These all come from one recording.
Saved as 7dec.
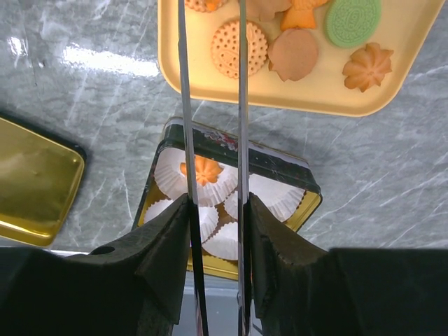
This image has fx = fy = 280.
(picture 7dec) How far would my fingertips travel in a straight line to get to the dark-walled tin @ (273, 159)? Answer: approximately 147 mm
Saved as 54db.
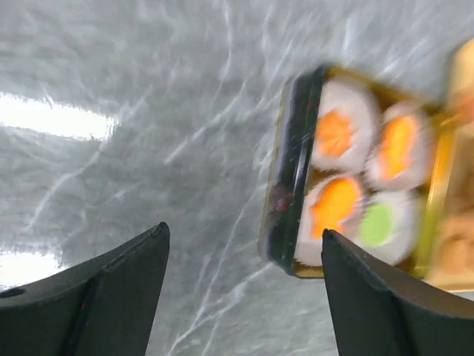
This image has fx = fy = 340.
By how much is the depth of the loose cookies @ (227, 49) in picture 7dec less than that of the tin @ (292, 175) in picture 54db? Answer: 41 mm
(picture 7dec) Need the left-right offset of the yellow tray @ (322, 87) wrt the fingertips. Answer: 93 mm to the right
